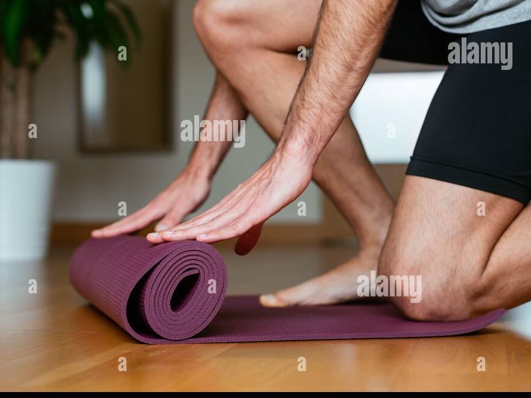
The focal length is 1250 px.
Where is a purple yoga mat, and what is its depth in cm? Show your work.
Location: (204, 311)
Edges: (70, 273), (490, 323)
Size in the image = √((490 - 70)² + (323 - 273)²) = 423 px
True size ≈ 54.3 cm
Depth = focal length × true size / size in the image = 1250 × 54.3 / 423 = 160.5 cm
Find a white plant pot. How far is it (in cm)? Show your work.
Location: (5, 208)
Edges: (5, 159), (5, 261)
Size in the image = 261 - 159 = 102 px
True size ≈ 24.8 cm
Depth = focal length × true size / size in the image = 1250 × 24.8 / 102 = 303.9 cm
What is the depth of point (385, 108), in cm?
377.3
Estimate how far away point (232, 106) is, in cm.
197.4
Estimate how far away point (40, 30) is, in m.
3.10
